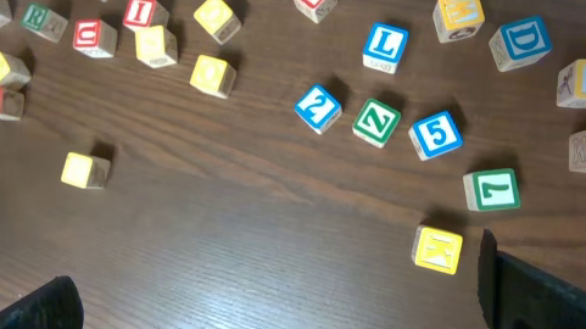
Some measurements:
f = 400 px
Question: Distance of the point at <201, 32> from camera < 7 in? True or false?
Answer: false

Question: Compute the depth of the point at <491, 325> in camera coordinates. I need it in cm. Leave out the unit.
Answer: 9.6

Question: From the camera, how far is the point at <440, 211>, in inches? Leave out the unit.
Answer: 13.6

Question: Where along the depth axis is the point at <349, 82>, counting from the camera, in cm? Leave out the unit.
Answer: 36.7

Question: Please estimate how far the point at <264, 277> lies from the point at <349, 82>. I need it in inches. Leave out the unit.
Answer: 7.7

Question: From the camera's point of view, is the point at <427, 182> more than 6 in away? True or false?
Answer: true

